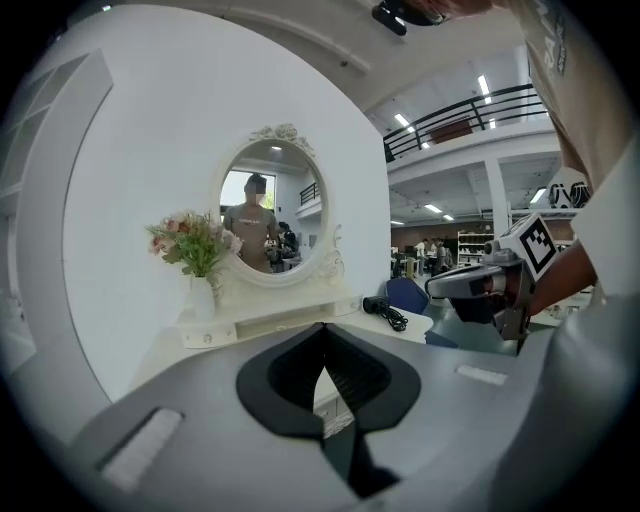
the spot at [302, 200] distance from viewpoint: 668 mm
depth to the spot at [248, 275]: 518 mm
range to the spot at [226, 182]: 478 mm
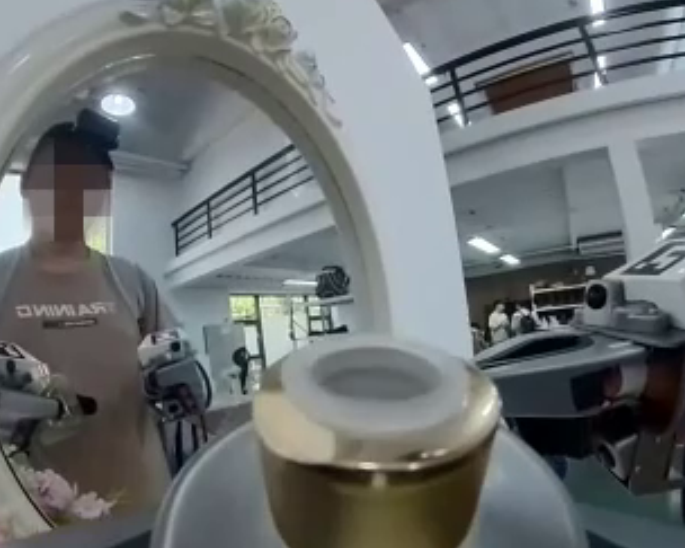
the spot at [571, 161] distance from viewpoint: 2450 mm
depth to the spot at [503, 165]: 2686 mm
range to the spot at [404, 474]: 56 mm
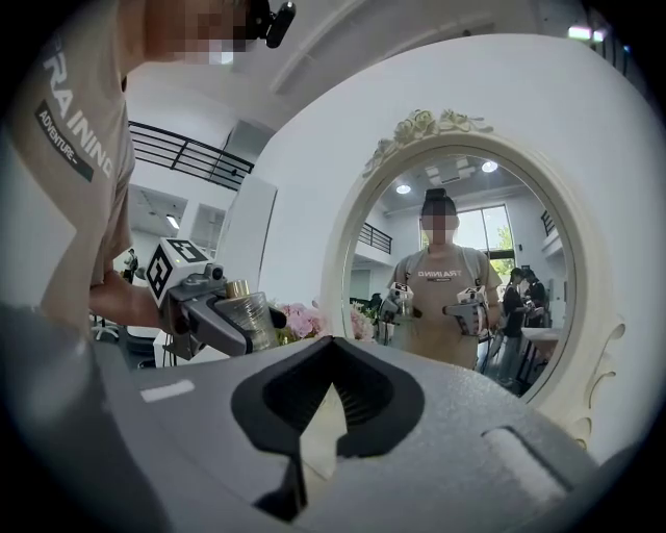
the spot at [313, 329] distance from viewpoint: 318 mm
depth to the spot at [369, 161]: 353 mm
range to the spot at [212, 185]: 2469 mm
